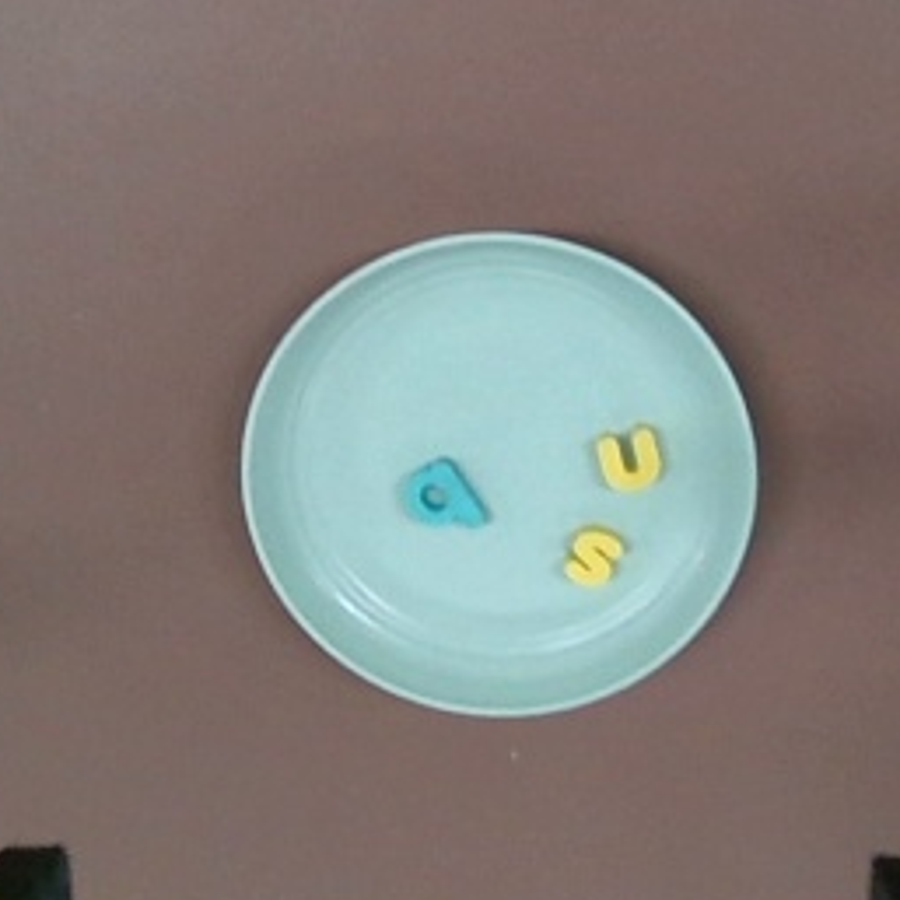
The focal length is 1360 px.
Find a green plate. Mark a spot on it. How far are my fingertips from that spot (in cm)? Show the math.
Where the fingertips would meet: pixel (483, 887), depth ≈ 16.4 cm
Green plate: pixel (464, 621), depth ≈ 56.0 cm
Ahead = object depth - fingertip depth = 56.0 - 16.4 = 39.6 cm
Right of the fingertips ≈ -3.4 cm
Down from the fingertips ≈ 3.4 cm
Total distance = √(ahead² + right² + down²) = √(39.6² + (-3.4)² + 3.4²) = 39.9 cm
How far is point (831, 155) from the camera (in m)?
0.511
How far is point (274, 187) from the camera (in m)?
0.516
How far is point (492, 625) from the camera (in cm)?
56.1
